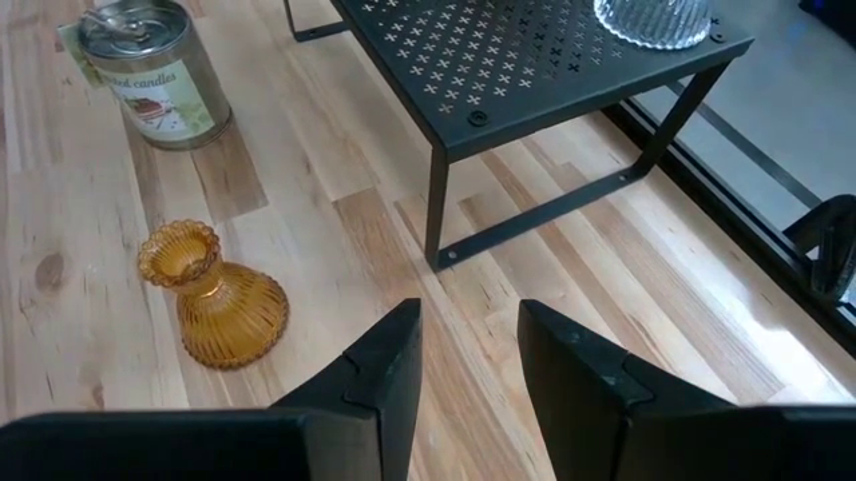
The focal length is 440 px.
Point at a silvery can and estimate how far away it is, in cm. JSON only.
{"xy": [141, 46], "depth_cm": 29.8}
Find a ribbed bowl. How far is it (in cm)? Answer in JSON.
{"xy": [658, 24], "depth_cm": 24.8}
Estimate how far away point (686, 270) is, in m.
0.327
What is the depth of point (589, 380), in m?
0.068
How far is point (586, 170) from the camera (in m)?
0.375
